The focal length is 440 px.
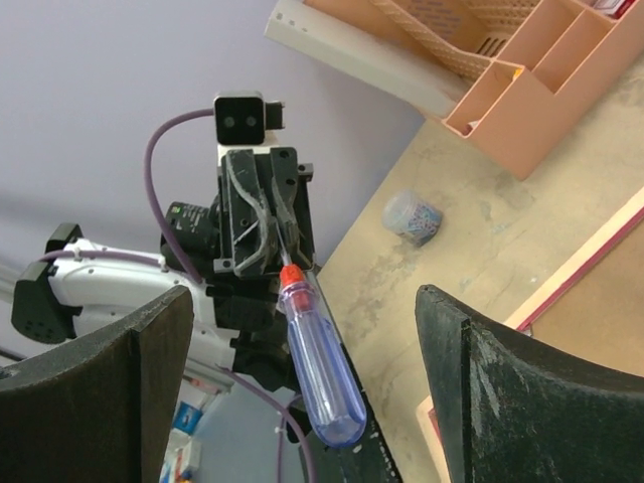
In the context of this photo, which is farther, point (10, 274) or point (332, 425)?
point (10, 274)

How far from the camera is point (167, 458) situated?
3.050 ft

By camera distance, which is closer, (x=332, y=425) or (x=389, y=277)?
(x=332, y=425)

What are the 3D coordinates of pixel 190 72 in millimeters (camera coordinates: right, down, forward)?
(-213, -273, 703)

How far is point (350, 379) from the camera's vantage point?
0.158 metres

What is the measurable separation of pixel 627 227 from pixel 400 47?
0.404 meters

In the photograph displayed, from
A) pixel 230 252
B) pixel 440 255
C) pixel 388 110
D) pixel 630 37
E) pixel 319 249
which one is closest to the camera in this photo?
pixel 230 252

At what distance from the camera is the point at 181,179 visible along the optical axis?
767mm

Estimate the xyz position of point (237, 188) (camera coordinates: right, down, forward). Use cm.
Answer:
(-6.2, -3.9, 32.0)

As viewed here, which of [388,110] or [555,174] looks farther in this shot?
[388,110]

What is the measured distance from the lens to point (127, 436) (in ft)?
0.306

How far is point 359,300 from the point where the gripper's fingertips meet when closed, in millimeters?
510

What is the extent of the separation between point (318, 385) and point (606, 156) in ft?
1.260

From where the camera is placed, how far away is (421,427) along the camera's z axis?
0.415 metres

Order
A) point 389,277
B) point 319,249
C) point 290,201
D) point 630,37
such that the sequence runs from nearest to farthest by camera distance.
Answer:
point 290,201, point 630,37, point 389,277, point 319,249

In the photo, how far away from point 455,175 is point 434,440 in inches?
13.64

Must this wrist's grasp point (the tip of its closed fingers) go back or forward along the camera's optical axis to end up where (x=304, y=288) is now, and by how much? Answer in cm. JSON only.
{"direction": "forward", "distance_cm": 5.3}

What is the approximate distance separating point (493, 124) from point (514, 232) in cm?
11.2

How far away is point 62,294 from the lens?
46.3cm

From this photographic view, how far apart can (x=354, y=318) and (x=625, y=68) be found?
0.428 meters

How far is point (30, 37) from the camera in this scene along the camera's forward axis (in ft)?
2.132

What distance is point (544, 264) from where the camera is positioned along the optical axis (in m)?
0.403

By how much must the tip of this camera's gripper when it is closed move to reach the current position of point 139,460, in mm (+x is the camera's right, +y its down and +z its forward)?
(-37, 33, -50)

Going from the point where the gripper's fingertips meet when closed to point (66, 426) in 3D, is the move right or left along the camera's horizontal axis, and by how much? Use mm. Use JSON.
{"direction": "left", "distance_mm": 36}

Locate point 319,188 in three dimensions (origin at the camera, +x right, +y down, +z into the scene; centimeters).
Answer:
(-0.5, -9.7, 81.0)

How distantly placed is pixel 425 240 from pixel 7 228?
2.361 ft

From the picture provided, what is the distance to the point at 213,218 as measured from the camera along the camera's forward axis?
0.405m
